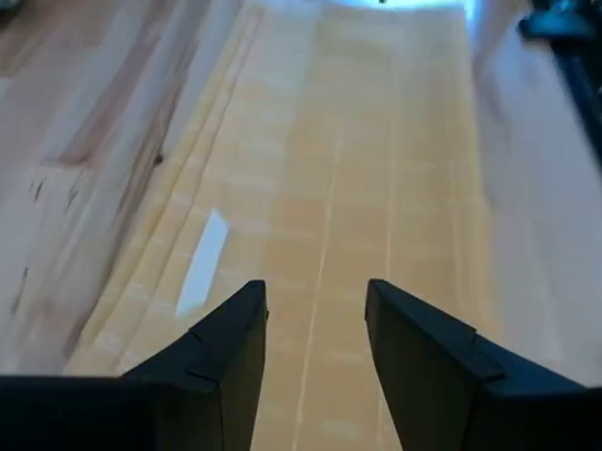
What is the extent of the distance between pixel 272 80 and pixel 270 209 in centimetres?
11.8

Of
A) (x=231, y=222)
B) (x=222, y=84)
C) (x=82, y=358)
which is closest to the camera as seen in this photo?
(x=82, y=358)

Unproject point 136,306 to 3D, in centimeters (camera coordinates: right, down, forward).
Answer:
(-8.4, 4.1, 19.9)

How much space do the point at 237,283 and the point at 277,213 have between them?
5.0 cm

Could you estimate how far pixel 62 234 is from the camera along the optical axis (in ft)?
0.713

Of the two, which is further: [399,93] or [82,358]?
[399,93]

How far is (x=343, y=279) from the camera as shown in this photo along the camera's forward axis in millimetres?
216

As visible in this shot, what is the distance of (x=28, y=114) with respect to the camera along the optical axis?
0.267 metres

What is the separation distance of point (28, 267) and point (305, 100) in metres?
0.206

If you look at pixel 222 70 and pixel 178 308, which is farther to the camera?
pixel 222 70

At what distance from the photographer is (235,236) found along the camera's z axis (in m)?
0.226

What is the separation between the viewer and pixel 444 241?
0.770 feet

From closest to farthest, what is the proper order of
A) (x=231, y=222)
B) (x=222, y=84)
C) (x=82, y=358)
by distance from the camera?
(x=82, y=358), (x=231, y=222), (x=222, y=84)

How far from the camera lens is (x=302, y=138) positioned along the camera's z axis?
0.892 ft

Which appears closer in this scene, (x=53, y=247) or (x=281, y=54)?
(x=53, y=247)

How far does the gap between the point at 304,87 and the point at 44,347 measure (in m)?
0.235

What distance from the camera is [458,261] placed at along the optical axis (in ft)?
0.749

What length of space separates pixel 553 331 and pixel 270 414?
0.145m

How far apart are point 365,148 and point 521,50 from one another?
17.9 centimetres

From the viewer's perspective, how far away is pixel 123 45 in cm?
31.6

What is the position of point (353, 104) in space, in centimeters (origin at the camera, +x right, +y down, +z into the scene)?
(3.6, -8.6, 29.3)

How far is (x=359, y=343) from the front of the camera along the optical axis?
0.650ft

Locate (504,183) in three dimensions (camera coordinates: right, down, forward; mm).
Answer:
(125, -26, 262)
